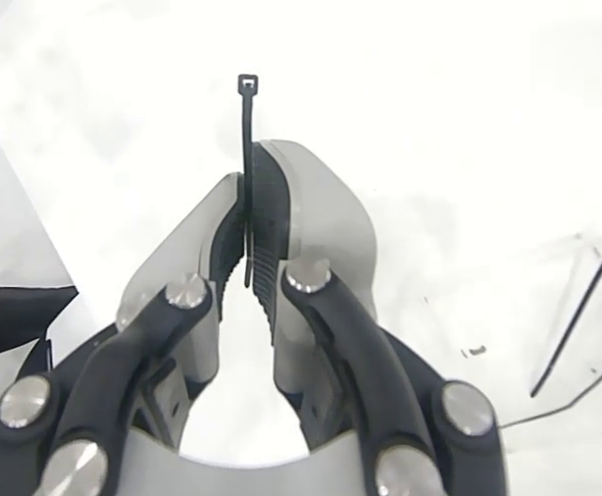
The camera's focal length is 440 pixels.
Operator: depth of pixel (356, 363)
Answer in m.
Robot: 0.076 m.
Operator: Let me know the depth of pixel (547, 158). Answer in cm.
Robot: 24.1 cm.
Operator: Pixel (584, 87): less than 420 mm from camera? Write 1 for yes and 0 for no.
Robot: 1
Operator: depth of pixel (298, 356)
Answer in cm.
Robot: 8.8 cm.
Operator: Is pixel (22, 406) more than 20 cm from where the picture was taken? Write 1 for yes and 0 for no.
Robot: 0
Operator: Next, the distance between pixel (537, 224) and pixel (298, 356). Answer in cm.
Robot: 20.1 cm.
